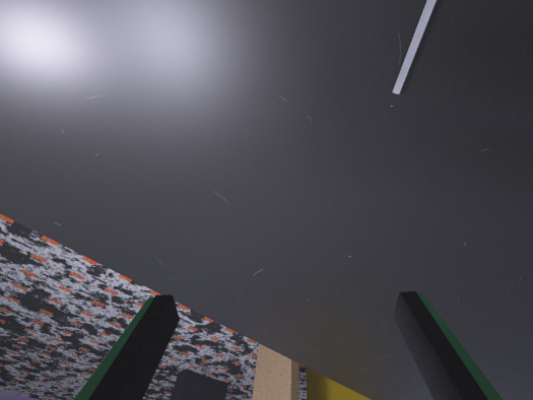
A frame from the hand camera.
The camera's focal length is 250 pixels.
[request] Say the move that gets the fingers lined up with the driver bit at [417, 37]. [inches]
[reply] Right: 4 in, up: 4 in.
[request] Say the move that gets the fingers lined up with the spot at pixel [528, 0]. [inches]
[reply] Right: 6 in, up: 5 in.
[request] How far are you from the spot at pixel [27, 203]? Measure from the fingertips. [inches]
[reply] Roughly 14 in.
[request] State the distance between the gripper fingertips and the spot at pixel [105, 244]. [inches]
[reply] Roughly 13 in.
